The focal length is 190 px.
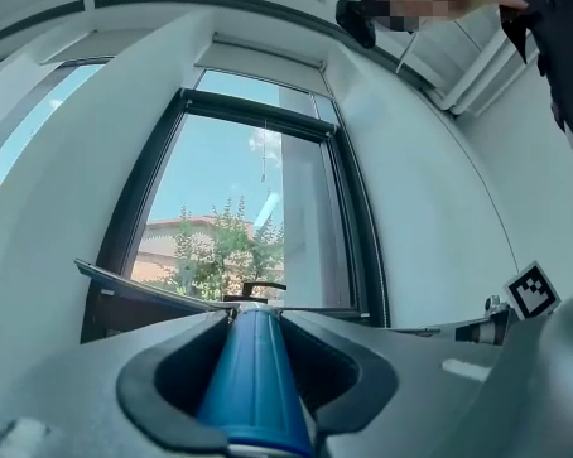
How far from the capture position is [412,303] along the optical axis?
45.9cm

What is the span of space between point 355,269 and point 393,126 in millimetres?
490

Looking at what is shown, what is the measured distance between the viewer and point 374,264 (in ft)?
1.882

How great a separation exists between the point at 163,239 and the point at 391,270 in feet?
2.191

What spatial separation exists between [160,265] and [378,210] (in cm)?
68.8

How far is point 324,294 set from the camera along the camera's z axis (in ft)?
2.004

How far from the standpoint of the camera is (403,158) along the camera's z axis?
545 millimetres

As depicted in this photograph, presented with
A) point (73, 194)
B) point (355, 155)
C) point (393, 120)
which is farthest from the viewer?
point (355, 155)

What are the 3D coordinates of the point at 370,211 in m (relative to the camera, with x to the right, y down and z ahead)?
(0.286, -0.058, 0.640)

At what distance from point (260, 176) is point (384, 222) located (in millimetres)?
462

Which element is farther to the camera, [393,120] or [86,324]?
[393,120]

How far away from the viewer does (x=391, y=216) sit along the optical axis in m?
0.573

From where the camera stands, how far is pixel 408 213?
1.702 feet

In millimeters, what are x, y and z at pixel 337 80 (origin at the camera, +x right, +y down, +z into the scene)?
(319, -829, 913)

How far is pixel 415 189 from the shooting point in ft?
1.647

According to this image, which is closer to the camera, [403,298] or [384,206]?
[403,298]

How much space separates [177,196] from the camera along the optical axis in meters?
0.540

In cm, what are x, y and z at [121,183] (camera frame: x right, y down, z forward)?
(-40.4, -11.2, 35.9)

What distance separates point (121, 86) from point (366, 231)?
789mm

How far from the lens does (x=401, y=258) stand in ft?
1.699

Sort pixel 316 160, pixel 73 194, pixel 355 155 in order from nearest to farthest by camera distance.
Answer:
pixel 73 194 < pixel 355 155 < pixel 316 160

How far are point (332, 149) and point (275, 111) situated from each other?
0.289 m

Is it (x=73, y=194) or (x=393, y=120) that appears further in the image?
(x=393, y=120)
